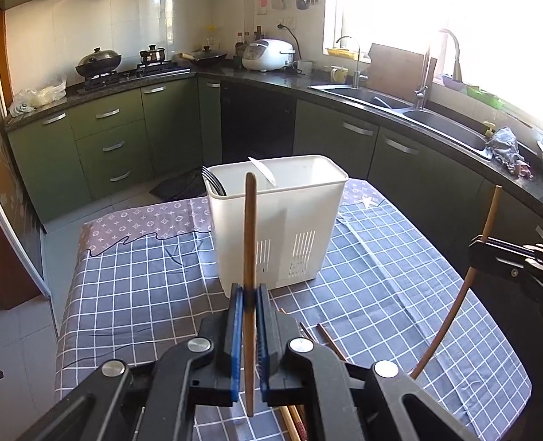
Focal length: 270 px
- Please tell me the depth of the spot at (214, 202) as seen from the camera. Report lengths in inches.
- Around 10 in
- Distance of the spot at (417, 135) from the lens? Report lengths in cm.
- Around 77 cm
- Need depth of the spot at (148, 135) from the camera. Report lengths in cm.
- Around 160 cm
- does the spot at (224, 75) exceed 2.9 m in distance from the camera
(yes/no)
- No
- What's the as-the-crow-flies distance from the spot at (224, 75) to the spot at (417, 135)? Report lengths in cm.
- Around 112 cm
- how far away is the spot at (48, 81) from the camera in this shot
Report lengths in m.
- Around 1.25 m
